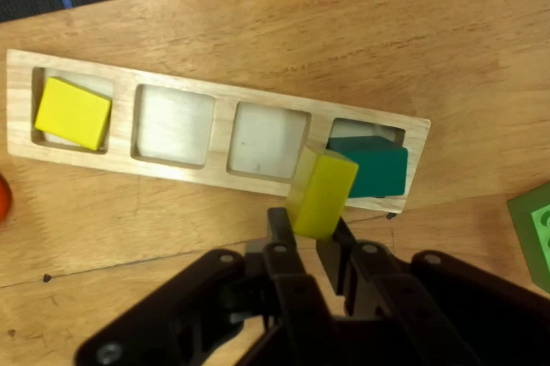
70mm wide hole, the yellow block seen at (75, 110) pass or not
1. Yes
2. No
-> 1
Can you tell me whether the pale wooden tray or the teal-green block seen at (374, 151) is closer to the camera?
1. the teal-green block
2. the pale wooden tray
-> 1
